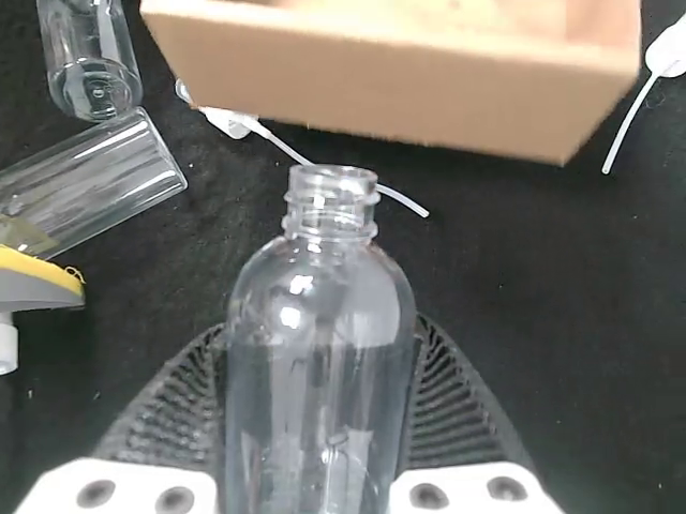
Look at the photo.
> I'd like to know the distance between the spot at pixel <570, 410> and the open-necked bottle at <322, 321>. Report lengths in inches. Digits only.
5.4
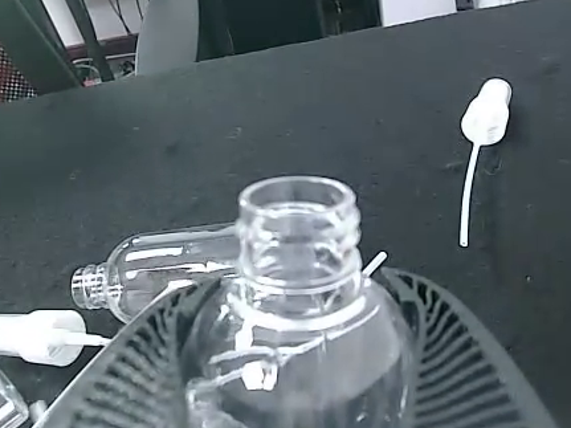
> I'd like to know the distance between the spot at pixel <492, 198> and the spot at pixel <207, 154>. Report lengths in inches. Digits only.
6.0
